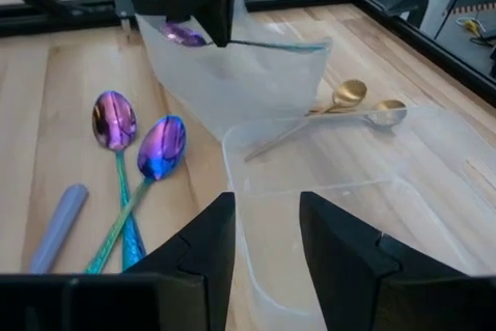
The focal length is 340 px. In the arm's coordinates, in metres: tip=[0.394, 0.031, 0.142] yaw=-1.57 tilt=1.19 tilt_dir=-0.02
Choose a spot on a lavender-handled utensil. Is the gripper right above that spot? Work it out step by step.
Lavender-handled utensil: pixel (57, 229)
Spot straight below the gripper: below the image
Error right in the image ≈ -0.148 m
Error up in the image ≈ 0.081 m
Image right, in the arm's axes = (cos(yaw), sin(yaw)) = (cos(-1.57), sin(-1.57)) = (0.001, -1.000)
Image up, in the arm's axes = (-sin(yaw), cos(yaw)) = (1.000, 0.001)
Move = error right × image right + error up × image up = -0.148 × (0.001, -1.000) + 0.081 × (1.000, 0.001) = (0.081, 0.148) m
Goal = tip + move = (0.394, 0.031) + (0.081, 0.148) = (0.475, 0.179) m
Distance to move = √(0.081² + 0.148²) = 0.169 m
Lined up (within 0.02 m)? 0.169 ≥ 0.02, so no
